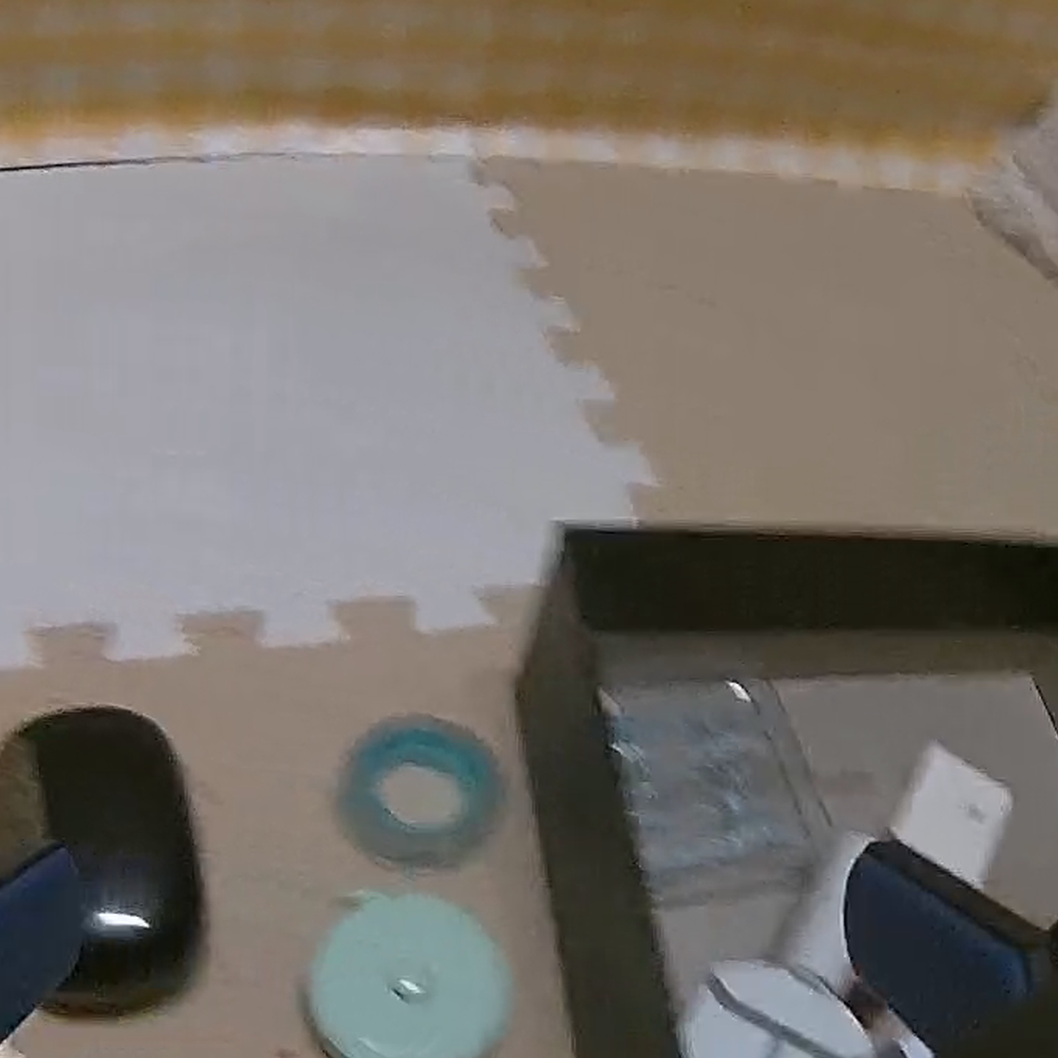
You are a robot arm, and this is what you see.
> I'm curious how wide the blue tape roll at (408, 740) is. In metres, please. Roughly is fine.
approx. 0.04 m
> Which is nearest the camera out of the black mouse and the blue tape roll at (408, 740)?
the black mouse
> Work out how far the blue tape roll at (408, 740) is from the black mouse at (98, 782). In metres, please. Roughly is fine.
approx. 0.09 m
